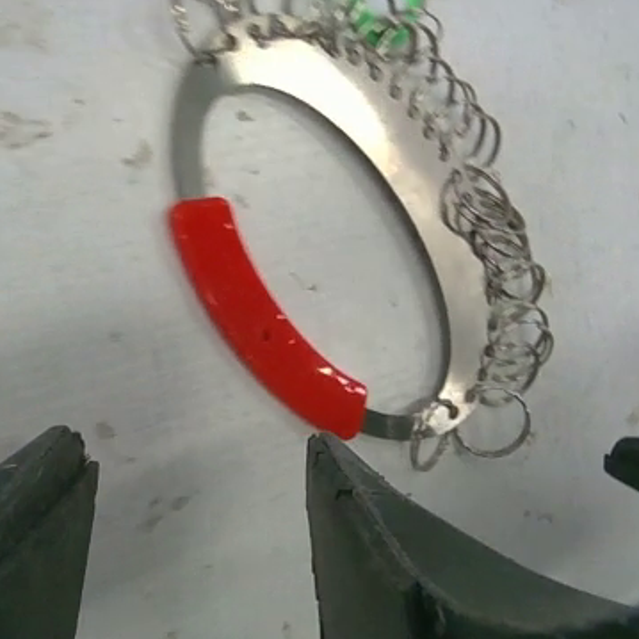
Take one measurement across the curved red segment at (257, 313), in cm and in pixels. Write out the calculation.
Physical size ≈ 8.1 cm
Edge pixels: (176, 204), (349, 437)
Apparent size = √((349 − 176)² + (437 − 204)²) = 290 px
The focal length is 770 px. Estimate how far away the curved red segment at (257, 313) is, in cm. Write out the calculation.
Distance from the camera = focal length × physical size / apparent size = 770 × 8.1 / 290 = 21.5 cm
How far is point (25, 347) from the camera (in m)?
0.18
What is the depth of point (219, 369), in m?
0.20
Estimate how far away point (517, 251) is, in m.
0.25
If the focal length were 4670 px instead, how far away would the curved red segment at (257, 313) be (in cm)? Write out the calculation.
Distance from the camera = focal length × physical size / apparent size = 4670 × 8.1 / 290 = 130.4 cm
